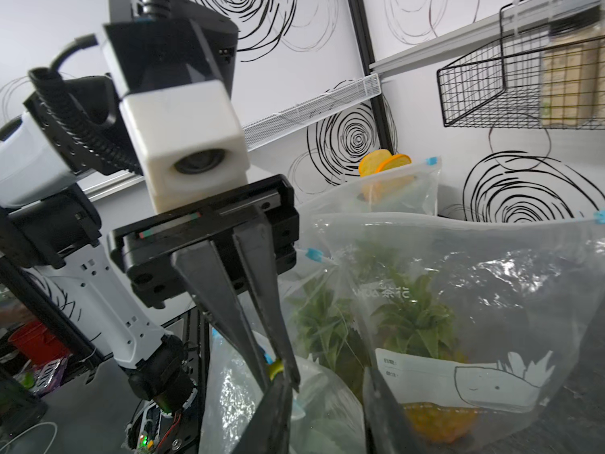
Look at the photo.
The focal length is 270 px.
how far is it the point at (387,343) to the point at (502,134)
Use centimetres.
51.2 centimeters

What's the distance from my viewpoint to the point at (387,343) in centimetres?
28.0 centimeters

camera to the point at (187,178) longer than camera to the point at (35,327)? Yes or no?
no

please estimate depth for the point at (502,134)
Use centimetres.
53.2 centimeters

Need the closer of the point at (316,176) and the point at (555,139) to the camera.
the point at (555,139)

